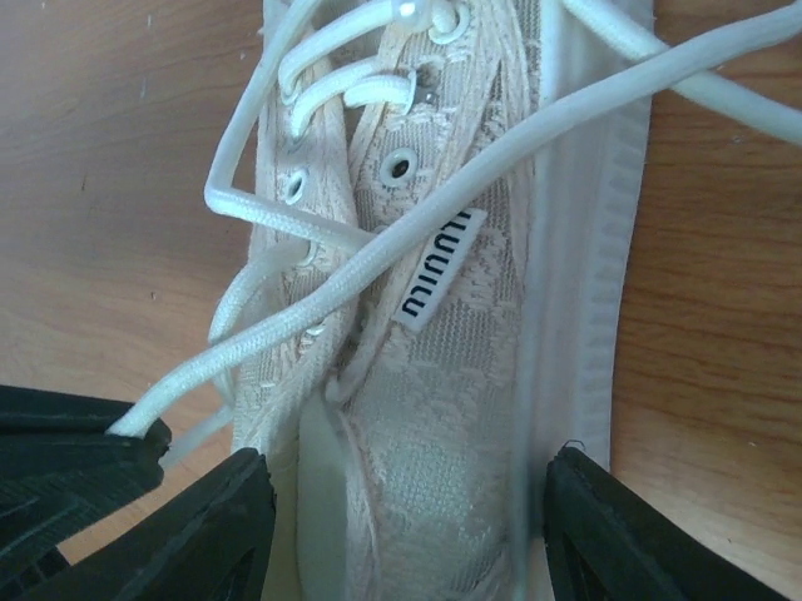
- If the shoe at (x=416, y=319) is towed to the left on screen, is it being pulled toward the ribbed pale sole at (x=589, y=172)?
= no
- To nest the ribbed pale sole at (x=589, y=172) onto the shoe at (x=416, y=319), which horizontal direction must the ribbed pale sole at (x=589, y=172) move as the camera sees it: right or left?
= left
